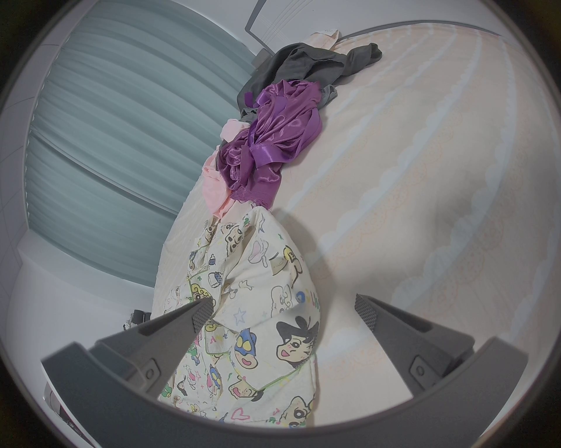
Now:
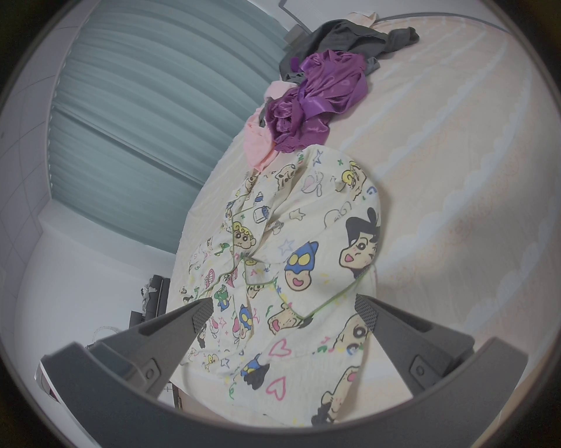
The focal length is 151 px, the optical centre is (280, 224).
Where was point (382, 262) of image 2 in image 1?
[323, 352]
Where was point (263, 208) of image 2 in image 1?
[216, 274]
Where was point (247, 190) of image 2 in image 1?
[207, 241]
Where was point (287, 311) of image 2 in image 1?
[243, 382]
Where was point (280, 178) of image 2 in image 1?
[229, 241]
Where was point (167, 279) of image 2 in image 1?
[148, 314]
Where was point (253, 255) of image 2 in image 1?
[214, 317]
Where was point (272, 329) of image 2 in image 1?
[234, 395]
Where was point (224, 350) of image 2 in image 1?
[203, 401]
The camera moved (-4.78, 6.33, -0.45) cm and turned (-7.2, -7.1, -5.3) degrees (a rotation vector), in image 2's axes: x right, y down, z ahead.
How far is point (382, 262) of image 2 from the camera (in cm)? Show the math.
Match in image 1: (323, 352)
Lens distortion: too large to triangulate
Depth by eye ≈ 11.1 cm
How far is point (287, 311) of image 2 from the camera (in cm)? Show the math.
Match in image 1: (243, 382)
Lens distortion: too large to triangulate
Depth by eye ≈ 14.8 cm
